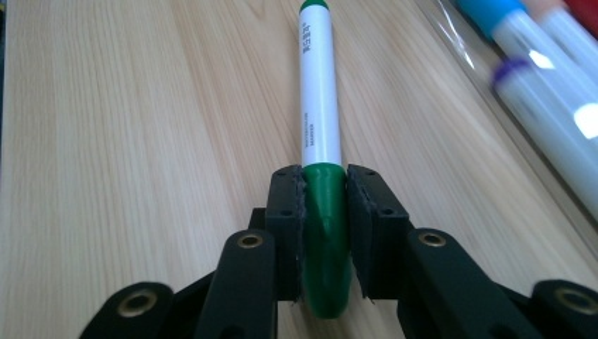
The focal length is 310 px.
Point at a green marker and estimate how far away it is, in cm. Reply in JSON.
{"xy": [319, 112], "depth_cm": 10.0}
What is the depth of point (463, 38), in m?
0.148
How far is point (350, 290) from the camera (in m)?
0.088
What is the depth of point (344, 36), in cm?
15.0
